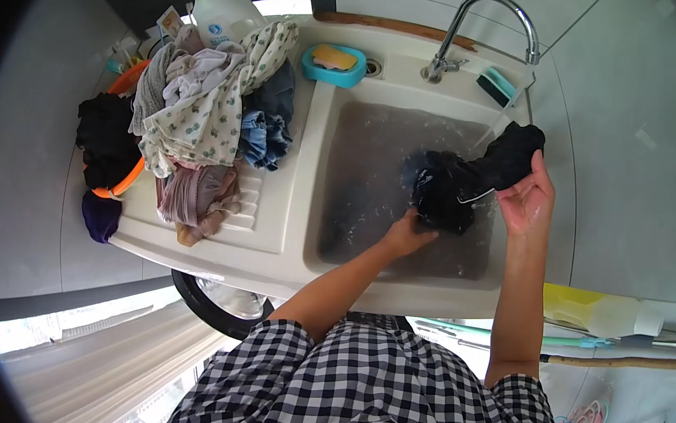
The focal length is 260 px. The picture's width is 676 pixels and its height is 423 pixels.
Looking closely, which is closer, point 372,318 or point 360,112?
point 372,318

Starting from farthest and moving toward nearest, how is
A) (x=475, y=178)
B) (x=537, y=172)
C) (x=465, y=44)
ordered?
(x=465, y=44)
(x=475, y=178)
(x=537, y=172)

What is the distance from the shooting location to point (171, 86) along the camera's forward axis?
1.105ft

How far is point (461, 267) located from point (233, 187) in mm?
517

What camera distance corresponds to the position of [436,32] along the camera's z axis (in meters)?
0.44

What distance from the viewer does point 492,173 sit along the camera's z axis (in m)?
0.28

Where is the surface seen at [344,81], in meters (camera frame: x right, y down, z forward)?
(0.010, -0.277, 0.494)

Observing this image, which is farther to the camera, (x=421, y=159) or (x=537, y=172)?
(x=421, y=159)

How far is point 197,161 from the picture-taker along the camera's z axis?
407 mm

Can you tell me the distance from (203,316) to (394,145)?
29.22 inches

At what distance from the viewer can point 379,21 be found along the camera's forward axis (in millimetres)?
442

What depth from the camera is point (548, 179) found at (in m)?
0.23

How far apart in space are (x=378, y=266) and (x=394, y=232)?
0.272 feet

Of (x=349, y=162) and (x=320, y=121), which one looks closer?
(x=320, y=121)

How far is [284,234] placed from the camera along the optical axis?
19.01 inches

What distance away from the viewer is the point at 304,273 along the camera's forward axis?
47.1 centimetres

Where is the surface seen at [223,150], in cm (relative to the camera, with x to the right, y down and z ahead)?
(-20.5, -10.6, 41.1)

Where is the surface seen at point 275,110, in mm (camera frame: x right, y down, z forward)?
(-124, -196, 459)

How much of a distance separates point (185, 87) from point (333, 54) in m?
0.33

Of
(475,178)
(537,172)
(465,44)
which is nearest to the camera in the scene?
(537,172)

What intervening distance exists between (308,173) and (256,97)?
0.623ft

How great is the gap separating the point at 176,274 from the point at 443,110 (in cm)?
92.6

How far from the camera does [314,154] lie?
49.6cm
